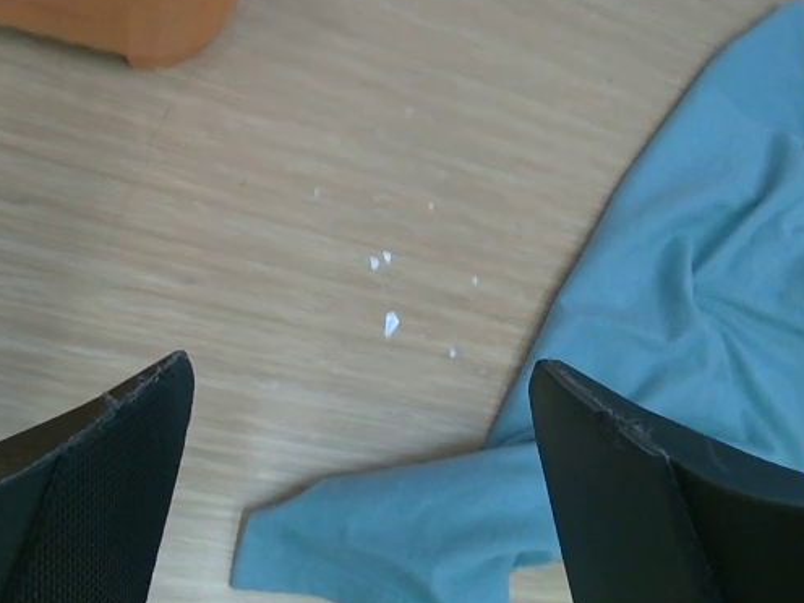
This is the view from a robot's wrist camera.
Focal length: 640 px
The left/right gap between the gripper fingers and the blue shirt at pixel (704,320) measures twenty-four centimetres to the right.
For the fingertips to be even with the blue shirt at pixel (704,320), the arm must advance nineteen centimetres.
